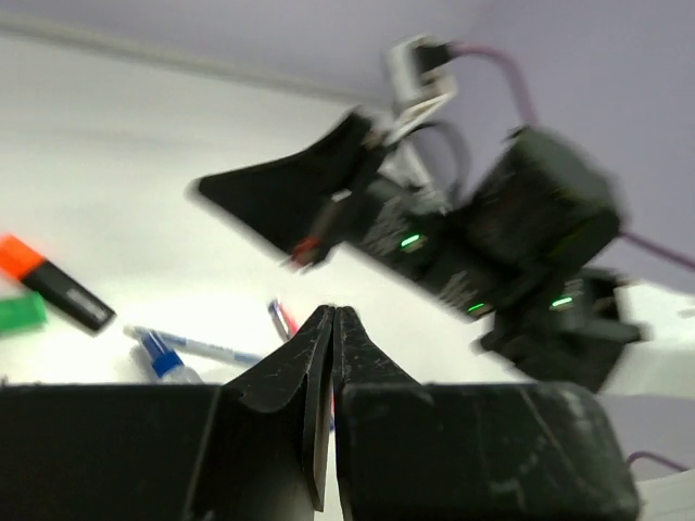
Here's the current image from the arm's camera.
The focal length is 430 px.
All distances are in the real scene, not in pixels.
dist point [426, 51] to point [609, 107]?
=> ~574 millimeters
Okay, how far behind point [426, 51] does point [10, 177] sit?
=> ~131 millimeters
Does point [609, 107] or point [566, 326] sit farther from the camera?
=> point [609, 107]
